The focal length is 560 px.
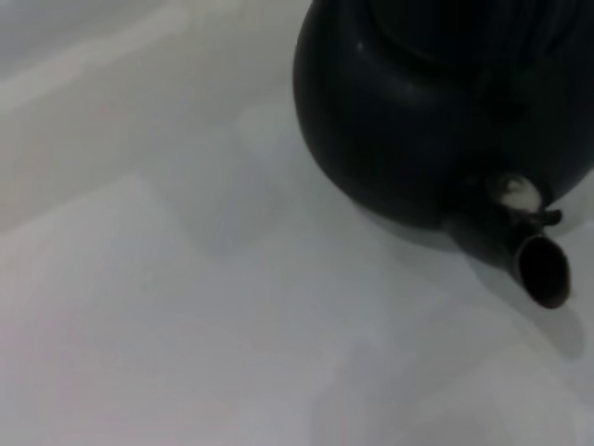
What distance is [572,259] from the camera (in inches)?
9.03

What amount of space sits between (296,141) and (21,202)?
132mm

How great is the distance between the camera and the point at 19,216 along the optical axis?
0.264 meters

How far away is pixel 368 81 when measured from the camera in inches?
7.37

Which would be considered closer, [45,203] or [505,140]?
[505,140]

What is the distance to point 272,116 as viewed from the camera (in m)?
0.273

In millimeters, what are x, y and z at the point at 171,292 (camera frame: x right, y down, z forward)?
(-56, 29, 240)

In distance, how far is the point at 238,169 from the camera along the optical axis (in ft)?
0.862

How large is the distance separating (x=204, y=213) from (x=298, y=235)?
45 millimetres

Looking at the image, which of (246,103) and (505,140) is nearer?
(505,140)

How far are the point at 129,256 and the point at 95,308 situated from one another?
26 mm

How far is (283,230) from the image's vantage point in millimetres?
247

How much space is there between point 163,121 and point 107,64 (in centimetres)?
5.1

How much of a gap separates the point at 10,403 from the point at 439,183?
0.616ft

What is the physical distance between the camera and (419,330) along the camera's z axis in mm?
223

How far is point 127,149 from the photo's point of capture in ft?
0.898

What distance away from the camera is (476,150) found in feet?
0.588

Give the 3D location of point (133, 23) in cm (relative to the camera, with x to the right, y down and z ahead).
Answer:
(-9.3, -10.9, 30.9)

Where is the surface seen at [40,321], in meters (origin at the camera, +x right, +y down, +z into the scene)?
(-0.112, 0.041, 0.241)

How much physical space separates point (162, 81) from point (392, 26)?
151 mm
